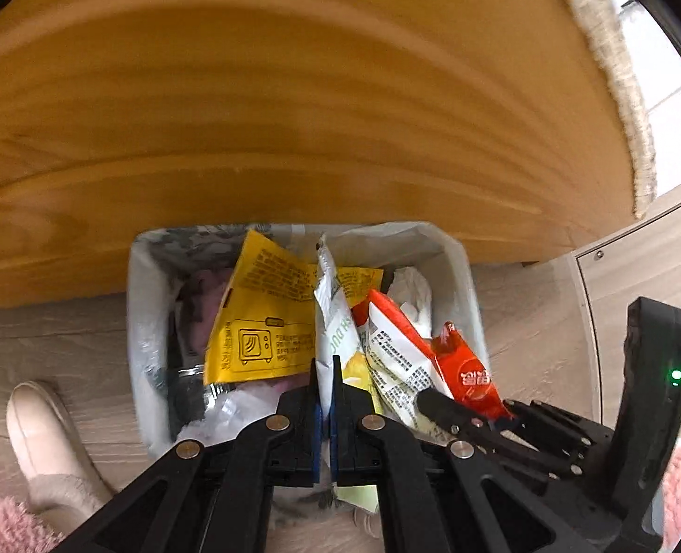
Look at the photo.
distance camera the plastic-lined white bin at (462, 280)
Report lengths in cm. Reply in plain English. The plastic-lined white bin at (462, 280) sits about 24.0 cm away.
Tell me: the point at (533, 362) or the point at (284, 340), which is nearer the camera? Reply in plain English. It looks like the point at (284, 340) is nearer.
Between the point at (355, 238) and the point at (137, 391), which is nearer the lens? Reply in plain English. The point at (137, 391) is nearer the lens.
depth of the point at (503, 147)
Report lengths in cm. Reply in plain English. I'd estimate 14.1 cm.
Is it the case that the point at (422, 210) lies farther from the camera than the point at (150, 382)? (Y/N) Y.
